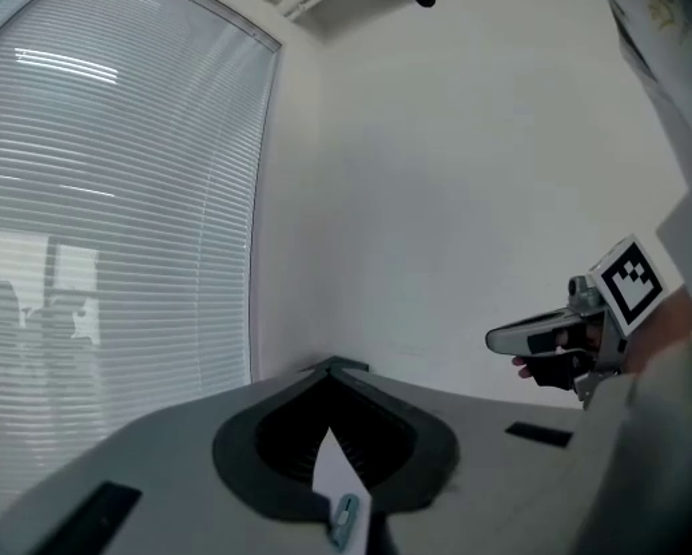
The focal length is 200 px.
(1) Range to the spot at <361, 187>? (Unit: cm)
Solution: Its depth is about 72.0 cm.
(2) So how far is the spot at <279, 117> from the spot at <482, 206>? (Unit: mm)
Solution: That's roughly 805 mm.
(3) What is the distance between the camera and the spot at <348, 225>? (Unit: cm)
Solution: It's about 74.4 cm away.
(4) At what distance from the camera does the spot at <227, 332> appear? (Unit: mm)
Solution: Maybe 521 mm.
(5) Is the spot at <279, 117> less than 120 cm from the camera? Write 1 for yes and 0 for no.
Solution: 1
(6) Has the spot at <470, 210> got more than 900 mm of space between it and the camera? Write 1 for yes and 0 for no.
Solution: 0
